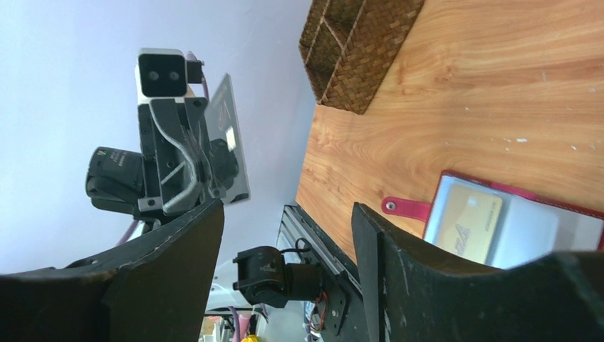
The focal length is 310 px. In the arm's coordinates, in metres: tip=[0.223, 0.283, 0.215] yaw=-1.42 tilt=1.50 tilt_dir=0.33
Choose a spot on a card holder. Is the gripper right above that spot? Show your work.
Card holder: at (538, 226)
Going straight down, the gripper lands at: (547, 242)
Error right in the image ≈ -0.002 m
Error up in the image ≈ 0.012 m
Image right, in the arm's axes = (cos(yaw), sin(yaw)) = (cos(-1.42), sin(-1.42)) = (0.150, -0.989)
Image up, in the arm's axes = (-sin(yaw), cos(yaw)) = (0.989, 0.150)
Move = error right * image right + error up * image up = -0.002 * (0.150, -0.989) + 0.012 * (0.989, 0.150) = (0.012, 0.004) m
Goal = tip + move = (0.223, 0.283) + (0.012, 0.004) = (0.235, 0.287) m
Length of the move = sqrt(0.012^2 + 0.004^2) = 0.013 m
Lined up (within 0.02 m)? 0.013 < 0.02, so yes
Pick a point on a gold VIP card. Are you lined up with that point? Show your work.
Gold VIP card: at (472, 208)
Going straight down, the gripper lands at: (547, 242)
Error right in the image ≈ -0.051 m
Error up in the image ≈ 0.044 m
Image right, in the arm's axes = (cos(yaw), sin(yaw)) = (cos(-1.42), sin(-1.42)) = (0.150, -0.989)
Image up, in the arm's axes = (-sin(yaw), cos(yaw)) = (0.989, 0.150)
Move = error right * image right + error up * image up = -0.051 * (0.150, -0.989) + 0.044 * (0.989, 0.150) = (0.036, 0.057) m
Goal = tip + move = (0.223, 0.283) + (0.036, 0.057) = (0.259, 0.340) m
Length of the move = sqrt(0.036^2 + 0.057^2) = 0.067 m
Lined up (within 0.02 m)? 0.067 >= 0.02, so no
